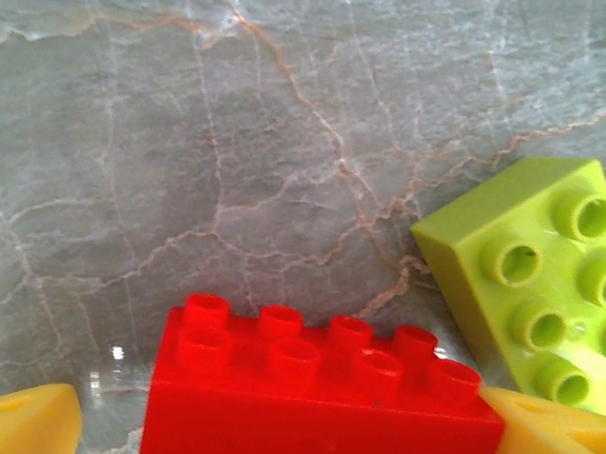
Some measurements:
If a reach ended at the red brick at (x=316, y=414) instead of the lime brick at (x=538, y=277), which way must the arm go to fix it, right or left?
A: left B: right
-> B
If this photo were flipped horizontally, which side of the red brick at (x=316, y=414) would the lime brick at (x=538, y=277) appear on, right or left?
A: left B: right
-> A
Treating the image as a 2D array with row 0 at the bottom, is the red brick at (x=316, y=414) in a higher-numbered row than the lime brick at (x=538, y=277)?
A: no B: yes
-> A
